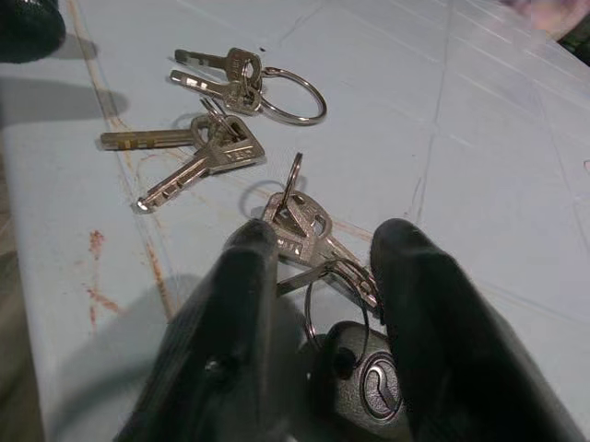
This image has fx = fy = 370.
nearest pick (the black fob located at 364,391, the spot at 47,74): the black fob located at 364,391
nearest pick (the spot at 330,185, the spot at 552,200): the spot at 330,185
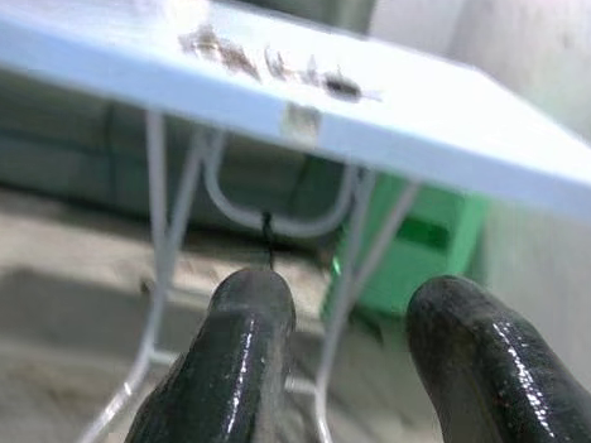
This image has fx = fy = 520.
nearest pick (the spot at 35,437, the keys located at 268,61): the keys located at 268,61
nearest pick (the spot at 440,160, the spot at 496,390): the spot at 496,390
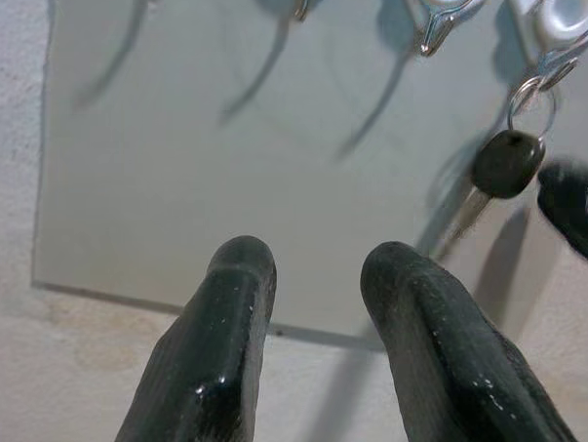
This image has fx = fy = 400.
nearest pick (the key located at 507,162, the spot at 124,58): the spot at 124,58
